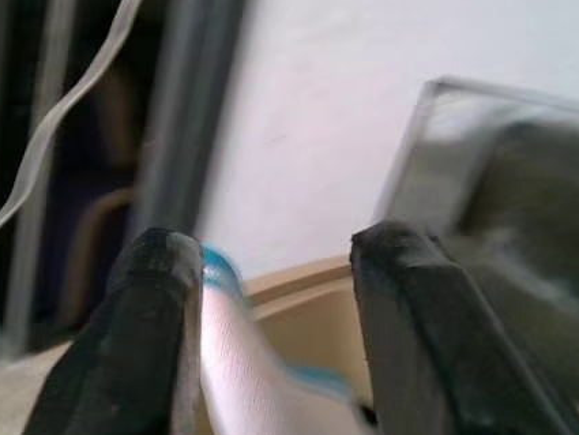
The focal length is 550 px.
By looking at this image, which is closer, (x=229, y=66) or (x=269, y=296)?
(x=269, y=296)

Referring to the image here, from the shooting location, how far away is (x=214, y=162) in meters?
0.756

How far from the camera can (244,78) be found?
711 mm

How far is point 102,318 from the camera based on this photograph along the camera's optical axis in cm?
6.5

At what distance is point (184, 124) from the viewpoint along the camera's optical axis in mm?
714

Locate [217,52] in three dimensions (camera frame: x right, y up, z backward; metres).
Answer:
(-0.093, 0.210, -0.696)

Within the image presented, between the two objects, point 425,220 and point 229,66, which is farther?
point 229,66

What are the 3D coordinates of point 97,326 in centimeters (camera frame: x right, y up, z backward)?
(-2.3, -1.3, -6.5)

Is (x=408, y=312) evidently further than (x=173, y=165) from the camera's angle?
No

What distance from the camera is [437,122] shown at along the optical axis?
388 mm

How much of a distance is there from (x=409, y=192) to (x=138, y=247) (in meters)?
0.329

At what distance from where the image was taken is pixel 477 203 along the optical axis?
369mm

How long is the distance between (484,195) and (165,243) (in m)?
0.318

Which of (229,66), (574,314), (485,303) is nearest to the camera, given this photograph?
(485,303)

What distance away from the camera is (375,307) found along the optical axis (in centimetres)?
8.7

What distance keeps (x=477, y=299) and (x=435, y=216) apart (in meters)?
0.322

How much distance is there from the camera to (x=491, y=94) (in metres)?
0.391

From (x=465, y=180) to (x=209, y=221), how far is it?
1.512 ft

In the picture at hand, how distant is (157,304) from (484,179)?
33.3 cm

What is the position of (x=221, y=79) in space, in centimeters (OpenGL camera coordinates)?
(-8.9, 17.8, -71.0)

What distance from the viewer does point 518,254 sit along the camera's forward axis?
357 millimetres

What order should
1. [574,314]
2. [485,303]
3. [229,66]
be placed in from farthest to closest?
1. [229,66]
2. [574,314]
3. [485,303]
